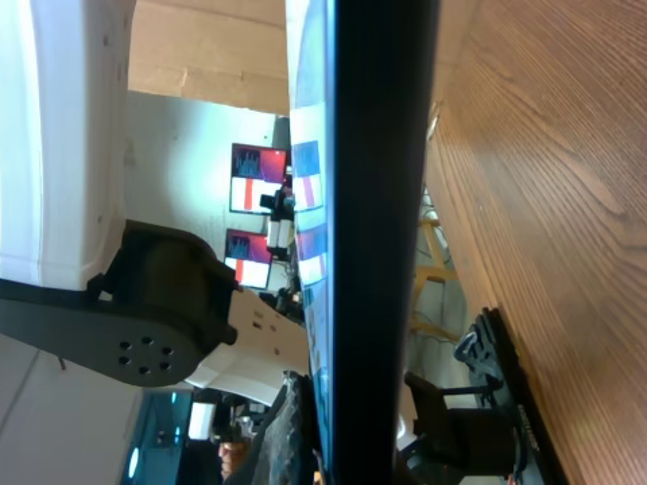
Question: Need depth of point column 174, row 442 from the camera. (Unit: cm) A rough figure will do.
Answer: About 394 cm from the camera.

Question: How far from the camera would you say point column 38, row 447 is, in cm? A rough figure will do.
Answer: Roughly 364 cm.

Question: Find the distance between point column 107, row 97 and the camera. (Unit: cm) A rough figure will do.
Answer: Close to 20 cm.

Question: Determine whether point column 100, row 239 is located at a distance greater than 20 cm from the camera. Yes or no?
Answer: yes

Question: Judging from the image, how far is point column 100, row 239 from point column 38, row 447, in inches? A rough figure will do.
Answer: Roughly 173 in in a straight line.

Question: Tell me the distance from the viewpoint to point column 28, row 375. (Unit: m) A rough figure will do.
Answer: Depth: 3.77 m.

